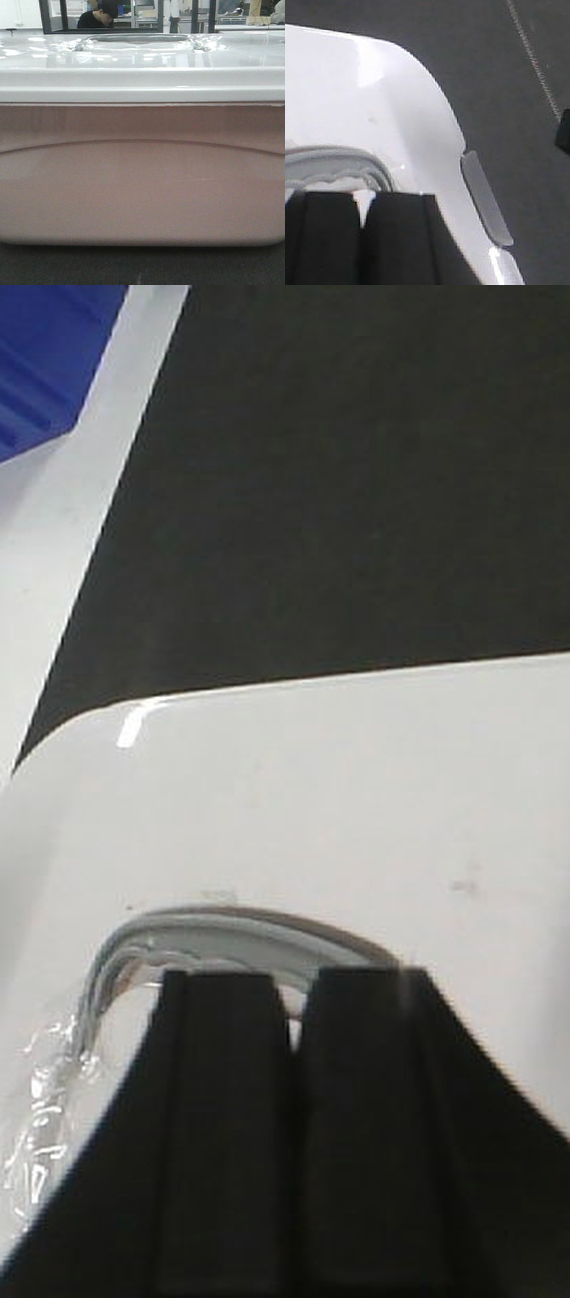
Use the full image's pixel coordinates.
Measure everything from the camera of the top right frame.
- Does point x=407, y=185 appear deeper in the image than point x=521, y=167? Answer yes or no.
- No
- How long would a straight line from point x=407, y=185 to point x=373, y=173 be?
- That's roughly 3.5 cm.
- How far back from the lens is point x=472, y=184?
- Its depth is about 37.9 cm.
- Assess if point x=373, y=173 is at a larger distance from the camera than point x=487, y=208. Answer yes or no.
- No
